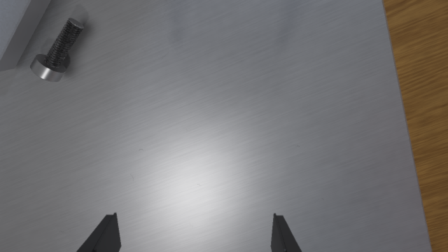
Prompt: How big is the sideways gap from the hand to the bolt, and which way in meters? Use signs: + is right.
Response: -0.096

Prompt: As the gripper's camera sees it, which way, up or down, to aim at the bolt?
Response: up

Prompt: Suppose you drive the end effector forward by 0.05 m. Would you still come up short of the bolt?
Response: yes

